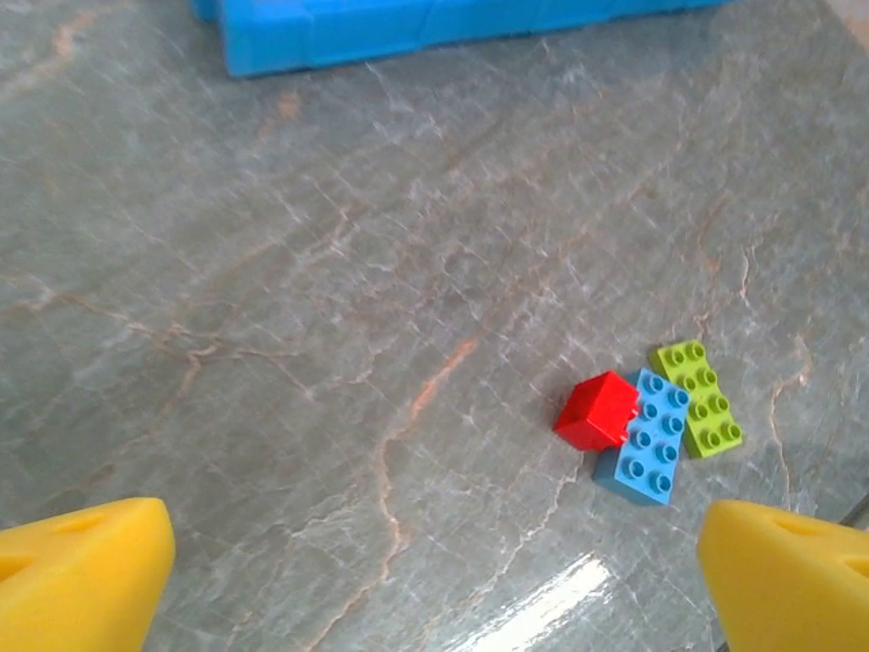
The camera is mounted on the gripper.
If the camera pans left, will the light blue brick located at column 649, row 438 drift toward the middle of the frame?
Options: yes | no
no

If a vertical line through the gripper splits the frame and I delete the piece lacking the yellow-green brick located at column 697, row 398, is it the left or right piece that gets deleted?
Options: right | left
left

